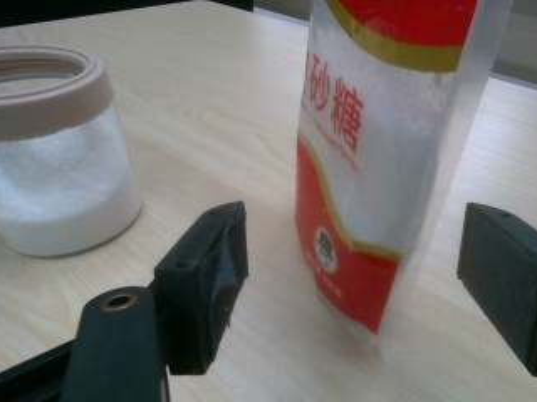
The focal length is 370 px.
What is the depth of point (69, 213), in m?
0.193
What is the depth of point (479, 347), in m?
0.182
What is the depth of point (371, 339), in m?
0.182
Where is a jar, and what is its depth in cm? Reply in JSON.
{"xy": [44, 151], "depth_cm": 16.9}
